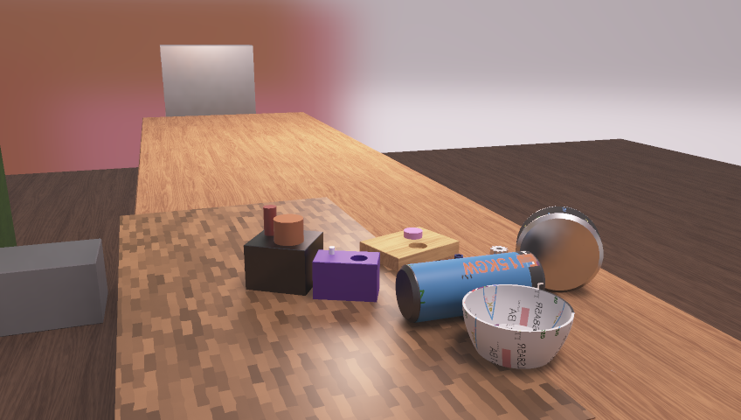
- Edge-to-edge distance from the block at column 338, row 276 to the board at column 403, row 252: 49 mm
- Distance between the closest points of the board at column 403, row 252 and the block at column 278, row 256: 68 mm
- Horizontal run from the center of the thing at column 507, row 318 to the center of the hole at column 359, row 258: 170 mm
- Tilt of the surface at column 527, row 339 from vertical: 8 deg
